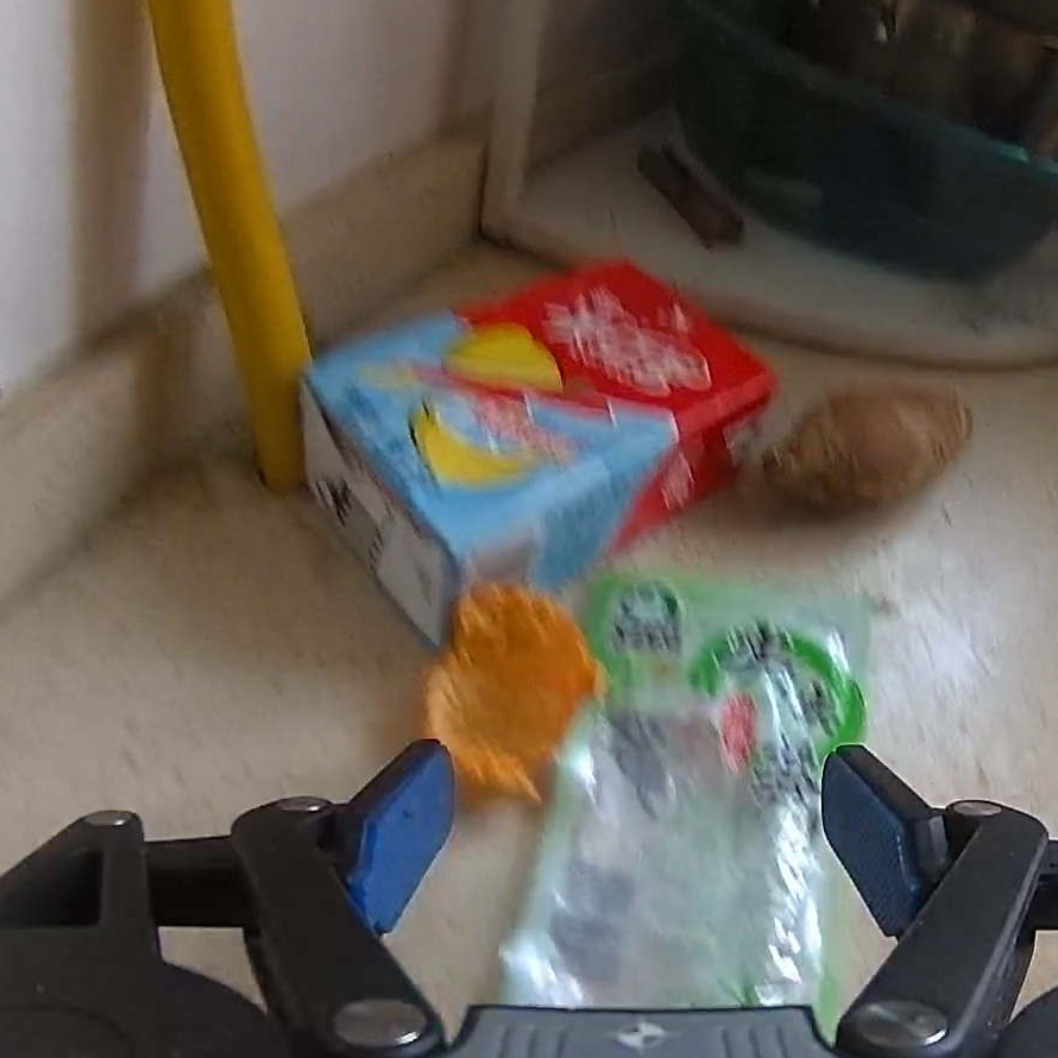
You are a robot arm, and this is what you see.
Would you mind estimating how wide the small carton is? Report lengths in mm. Return JSON.
Answer:
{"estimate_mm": 71}
How far is the yellow pipe at (245, 263) to the small carton at (515, 440)? Report lengths in mm. Return JSON.
Answer:
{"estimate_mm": 74}
Can you estimate how long the small carton is? Report lengths in mm. Return JSON.
Answer:
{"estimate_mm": 114}
